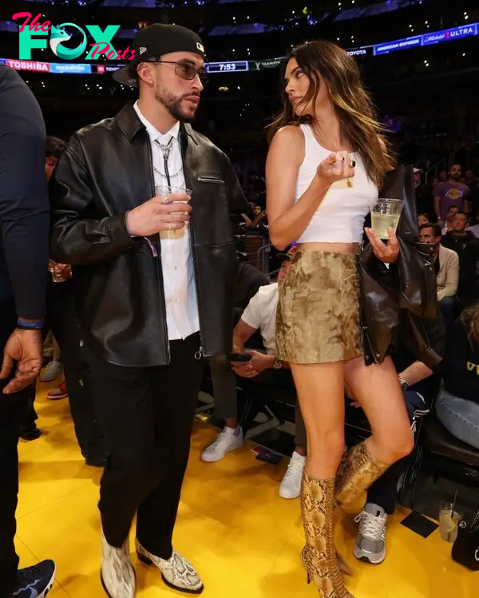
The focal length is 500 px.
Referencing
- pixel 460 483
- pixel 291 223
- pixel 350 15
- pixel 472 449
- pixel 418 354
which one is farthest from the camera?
pixel 350 15

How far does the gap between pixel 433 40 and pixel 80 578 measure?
1747 centimetres

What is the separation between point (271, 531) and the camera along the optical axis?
2402 mm

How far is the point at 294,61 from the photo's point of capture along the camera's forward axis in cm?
168

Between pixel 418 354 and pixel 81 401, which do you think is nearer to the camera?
pixel 418 354

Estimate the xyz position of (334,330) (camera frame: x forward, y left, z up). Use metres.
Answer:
(1.67, -0.32, -0.10)

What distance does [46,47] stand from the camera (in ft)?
61.1

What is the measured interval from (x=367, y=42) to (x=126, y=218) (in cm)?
2025

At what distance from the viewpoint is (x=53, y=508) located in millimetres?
2582

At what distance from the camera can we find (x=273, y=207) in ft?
5.34

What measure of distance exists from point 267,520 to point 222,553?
1.08 ft

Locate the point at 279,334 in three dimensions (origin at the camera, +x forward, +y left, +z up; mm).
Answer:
(1748, -142, -127)

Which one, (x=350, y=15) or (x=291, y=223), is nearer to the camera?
(x=291, y=223)

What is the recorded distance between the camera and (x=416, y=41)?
51.0 ft

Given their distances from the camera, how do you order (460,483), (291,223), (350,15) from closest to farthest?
(291,223), (460,483), (350,15)

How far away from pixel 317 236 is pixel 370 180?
27 centimetres

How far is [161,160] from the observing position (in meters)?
1.65

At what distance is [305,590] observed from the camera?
80.0 inches

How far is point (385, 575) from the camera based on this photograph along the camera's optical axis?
6.92 feet

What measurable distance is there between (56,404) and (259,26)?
2193 cm

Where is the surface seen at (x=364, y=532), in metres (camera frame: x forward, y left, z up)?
(2.22, -0.56, -1.05)

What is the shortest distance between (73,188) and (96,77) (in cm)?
2215

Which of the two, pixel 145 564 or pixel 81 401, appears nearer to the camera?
pixel 145 564
